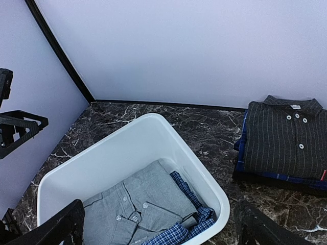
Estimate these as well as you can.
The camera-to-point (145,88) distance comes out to 68.4 cm.
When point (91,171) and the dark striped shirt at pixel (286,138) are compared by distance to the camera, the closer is the dark striped shirt at pixel (286,138).
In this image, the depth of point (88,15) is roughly 50.4 cm.
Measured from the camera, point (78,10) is 49.6 cm away.
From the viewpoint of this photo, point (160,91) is 65.8 cm away.
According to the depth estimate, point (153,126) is 38.5 cm from the camera.
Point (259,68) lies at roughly 41.1 cm from the camera.
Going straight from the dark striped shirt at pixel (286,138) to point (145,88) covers 52.9 cm.
